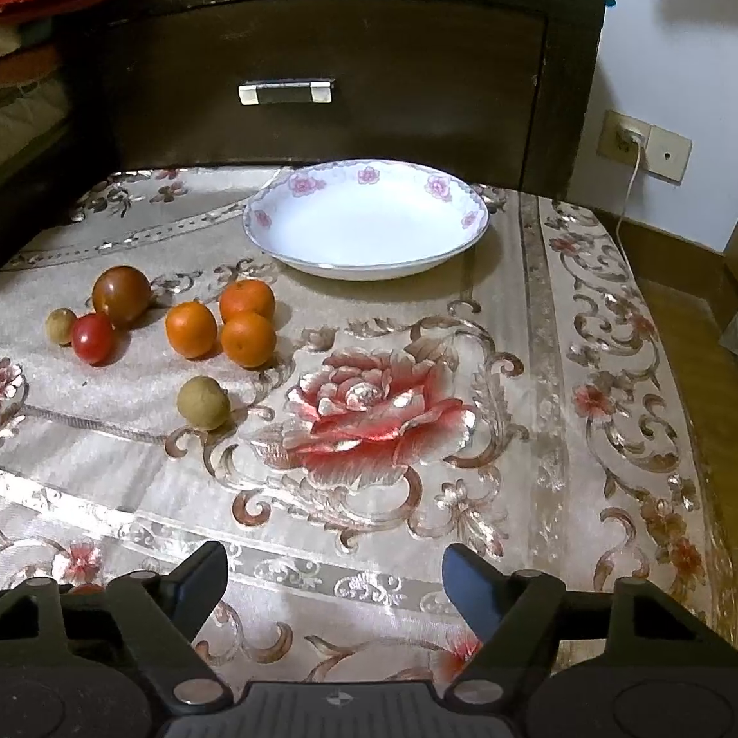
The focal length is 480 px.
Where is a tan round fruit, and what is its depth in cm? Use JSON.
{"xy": [204, 405], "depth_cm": 23.4}
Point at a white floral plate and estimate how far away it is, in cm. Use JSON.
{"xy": [351, 219], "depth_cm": 35.9}
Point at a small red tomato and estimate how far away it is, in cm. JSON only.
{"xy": [94, 332], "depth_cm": 26.9}
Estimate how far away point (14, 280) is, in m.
0.351
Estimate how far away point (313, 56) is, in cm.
32.9
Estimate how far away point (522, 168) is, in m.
0.374
